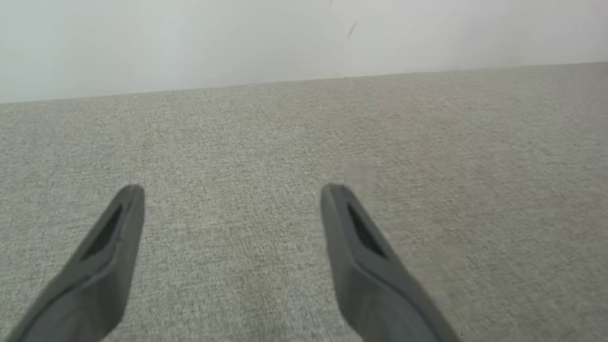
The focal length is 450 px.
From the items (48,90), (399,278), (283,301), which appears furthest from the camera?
(48,90)

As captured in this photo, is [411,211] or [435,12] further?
[435,12]

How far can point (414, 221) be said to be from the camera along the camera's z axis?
0.664ft

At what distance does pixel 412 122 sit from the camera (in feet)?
0.947

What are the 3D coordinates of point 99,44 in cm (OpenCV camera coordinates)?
(-20.5, -12.7, 41.7)

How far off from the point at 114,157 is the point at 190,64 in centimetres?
26.5

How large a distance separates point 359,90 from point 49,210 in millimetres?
233

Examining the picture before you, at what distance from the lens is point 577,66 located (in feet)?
1.501

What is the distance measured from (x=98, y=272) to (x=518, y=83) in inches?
14.94

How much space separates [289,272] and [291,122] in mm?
129

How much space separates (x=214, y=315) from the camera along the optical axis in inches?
5.86

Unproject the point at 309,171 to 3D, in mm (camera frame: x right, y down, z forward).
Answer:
(2, 0, 228)

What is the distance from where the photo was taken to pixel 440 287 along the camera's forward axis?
0.569 feet

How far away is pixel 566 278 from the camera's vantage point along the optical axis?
186 millimetres

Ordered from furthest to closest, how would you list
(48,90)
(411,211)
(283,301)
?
(48,90) > (411,211) > (283,301)

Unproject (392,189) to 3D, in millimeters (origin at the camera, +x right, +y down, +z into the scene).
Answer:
(40, 9, 221)

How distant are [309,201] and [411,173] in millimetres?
60

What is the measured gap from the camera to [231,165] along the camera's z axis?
0.226m

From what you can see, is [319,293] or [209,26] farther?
[209,26]

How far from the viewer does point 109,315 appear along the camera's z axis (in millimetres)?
79

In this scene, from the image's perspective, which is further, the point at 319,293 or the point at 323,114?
the point at 323,114

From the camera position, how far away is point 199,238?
0.178 meters

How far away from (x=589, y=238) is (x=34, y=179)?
0.250 metres
